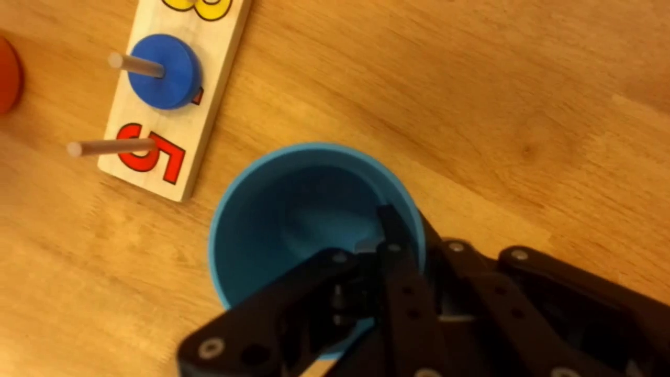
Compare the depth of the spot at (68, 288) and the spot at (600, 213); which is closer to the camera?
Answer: The spot at (600, 213).
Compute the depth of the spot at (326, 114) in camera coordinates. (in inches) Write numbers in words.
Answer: Eight inches.
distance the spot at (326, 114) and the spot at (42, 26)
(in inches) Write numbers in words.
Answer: Seven inches.
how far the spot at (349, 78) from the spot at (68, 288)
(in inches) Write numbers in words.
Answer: Nine inches.
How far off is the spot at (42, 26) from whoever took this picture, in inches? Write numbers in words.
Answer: Nine inches.
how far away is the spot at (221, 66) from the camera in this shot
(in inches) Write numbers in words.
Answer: Eight inches.
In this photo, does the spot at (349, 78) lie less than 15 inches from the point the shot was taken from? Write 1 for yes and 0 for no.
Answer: 1
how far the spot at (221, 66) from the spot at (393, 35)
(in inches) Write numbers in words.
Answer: Four inches.
